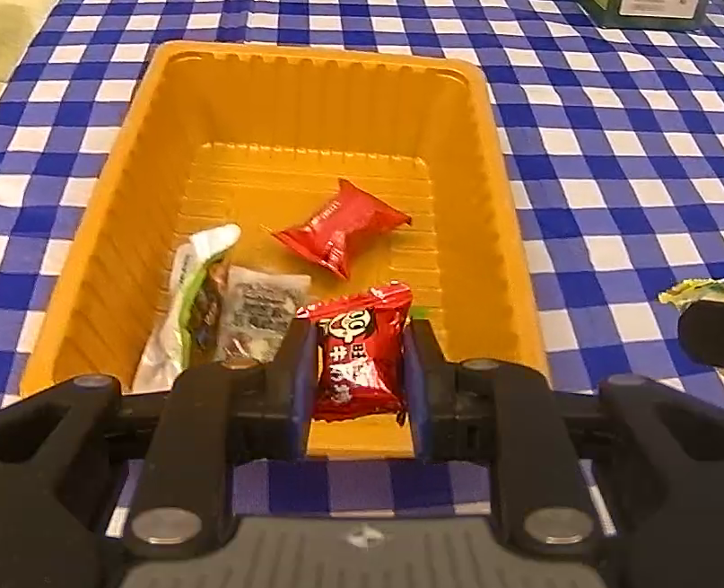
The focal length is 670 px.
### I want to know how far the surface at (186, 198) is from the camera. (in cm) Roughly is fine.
Its depth is about 41 centimeters.

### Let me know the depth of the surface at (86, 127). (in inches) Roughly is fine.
It's about 18 inches away.

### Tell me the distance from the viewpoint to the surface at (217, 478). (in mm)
Looks like 73 millimeters.

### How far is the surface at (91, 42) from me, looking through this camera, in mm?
The depth is 515 millimeters.

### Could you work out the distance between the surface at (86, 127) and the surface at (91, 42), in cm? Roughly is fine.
The distance is about 12 centimeters.

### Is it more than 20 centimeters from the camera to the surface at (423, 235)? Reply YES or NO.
YES

